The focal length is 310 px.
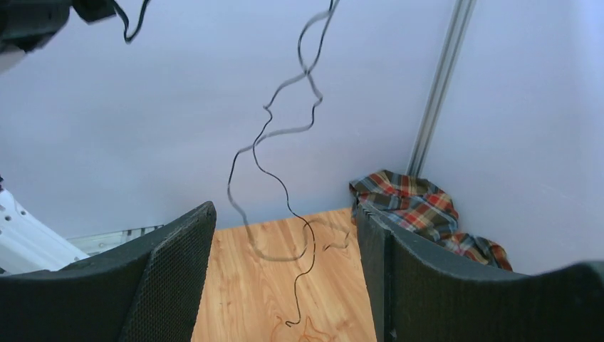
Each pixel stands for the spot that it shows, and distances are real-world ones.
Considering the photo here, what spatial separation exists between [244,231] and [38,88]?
0.498 meters

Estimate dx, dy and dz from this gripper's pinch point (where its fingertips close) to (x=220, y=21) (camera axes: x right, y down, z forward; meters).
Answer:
(-0.143, -0.300, 0.428)

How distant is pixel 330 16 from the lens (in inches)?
25.14

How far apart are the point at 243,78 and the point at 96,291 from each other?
0.629m

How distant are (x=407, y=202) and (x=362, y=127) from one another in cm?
23.2

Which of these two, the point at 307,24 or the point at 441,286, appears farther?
the point at 307,24

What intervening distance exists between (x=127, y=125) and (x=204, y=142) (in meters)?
0.155

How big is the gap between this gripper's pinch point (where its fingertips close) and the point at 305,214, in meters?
0.702

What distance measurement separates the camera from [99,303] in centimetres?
6.2

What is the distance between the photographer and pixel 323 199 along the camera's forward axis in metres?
0.896

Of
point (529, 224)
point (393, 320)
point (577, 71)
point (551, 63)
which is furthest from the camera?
point (529, 224)

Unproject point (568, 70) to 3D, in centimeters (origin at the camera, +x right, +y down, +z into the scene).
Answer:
(47.8, -17.6, 54.0)

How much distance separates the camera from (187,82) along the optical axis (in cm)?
61.5

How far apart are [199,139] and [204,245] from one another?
593mm

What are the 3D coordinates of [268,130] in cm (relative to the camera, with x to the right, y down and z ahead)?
(-7.3, -9.3, 72.7)

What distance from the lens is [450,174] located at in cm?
82.4

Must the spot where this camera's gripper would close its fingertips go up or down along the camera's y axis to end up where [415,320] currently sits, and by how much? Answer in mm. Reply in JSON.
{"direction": "down", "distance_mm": 19}

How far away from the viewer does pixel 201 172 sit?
729 mm

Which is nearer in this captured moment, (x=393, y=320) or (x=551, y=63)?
(x=393, y=320)

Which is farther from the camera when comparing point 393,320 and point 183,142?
point 183,142

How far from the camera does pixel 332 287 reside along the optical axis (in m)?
0.643

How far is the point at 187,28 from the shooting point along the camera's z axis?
0.565 m

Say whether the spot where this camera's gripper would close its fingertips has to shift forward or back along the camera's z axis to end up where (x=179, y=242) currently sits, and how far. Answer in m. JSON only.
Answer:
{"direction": "back", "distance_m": 0.046}

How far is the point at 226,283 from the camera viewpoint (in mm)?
634

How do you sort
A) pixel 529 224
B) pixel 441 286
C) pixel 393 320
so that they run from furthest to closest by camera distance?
pixel 529 224 > pixel 393 320 > pixel 441 286

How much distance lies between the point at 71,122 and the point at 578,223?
3.162 feet

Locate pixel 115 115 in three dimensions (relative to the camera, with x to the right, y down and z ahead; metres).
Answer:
(-0.363, -0.107, 0.602)
